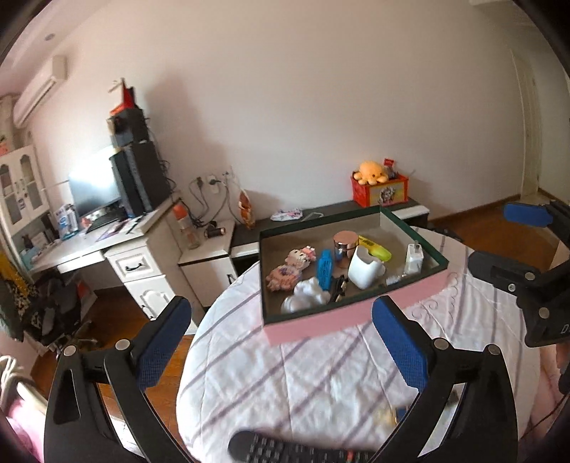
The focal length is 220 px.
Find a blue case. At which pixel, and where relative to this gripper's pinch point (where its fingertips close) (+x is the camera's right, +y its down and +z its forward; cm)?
[325,272], offset (7.6, 2.9, 22.8)

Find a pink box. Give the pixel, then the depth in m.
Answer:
(321, 322), 0.258 m

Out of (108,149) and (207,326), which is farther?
(108,149)

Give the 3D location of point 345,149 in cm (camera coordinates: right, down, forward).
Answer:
(40.7, -52.4, 125.3)

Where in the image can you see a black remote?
(285, 450)

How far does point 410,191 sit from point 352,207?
57.4 centimetres

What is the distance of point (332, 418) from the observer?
16.4 centimetres

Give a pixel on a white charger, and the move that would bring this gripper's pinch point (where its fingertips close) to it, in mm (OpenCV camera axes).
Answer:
[413, 258], offset (203, 2, 157)

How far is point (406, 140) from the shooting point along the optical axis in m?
1.24

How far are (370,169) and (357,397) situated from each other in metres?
1.19

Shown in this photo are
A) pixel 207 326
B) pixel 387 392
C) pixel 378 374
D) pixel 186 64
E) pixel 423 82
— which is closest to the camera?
pixel 387 392

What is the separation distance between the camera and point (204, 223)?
135.7 centimetres

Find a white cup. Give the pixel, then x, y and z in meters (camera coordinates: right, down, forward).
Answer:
(362, 268), at (0.123, 0.051, 0.306)

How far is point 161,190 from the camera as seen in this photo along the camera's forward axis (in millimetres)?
1094

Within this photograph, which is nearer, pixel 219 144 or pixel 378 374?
pixel 378 374

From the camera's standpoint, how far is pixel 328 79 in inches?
41.25

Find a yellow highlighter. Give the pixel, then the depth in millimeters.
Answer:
(376,248), 379 millimeters

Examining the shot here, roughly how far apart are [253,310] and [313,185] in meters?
1.12

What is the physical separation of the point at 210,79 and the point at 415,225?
1.48 metres

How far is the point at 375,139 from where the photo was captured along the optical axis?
48.52 inches

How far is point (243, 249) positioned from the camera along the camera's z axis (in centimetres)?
113.4

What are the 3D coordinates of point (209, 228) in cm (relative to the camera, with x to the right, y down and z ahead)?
(-41.6, -3.6, 126.4)

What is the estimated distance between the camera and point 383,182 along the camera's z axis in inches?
45.14
